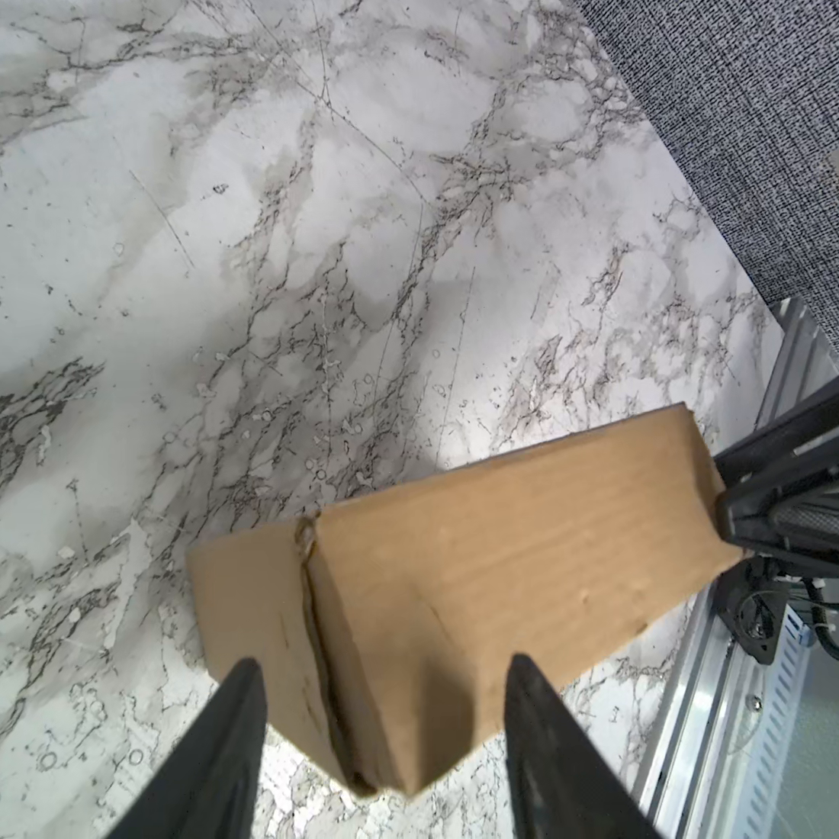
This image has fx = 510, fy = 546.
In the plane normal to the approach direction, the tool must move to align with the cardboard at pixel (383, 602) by 1 mm right and 17 mm up.
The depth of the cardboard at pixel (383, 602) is 89 mm.
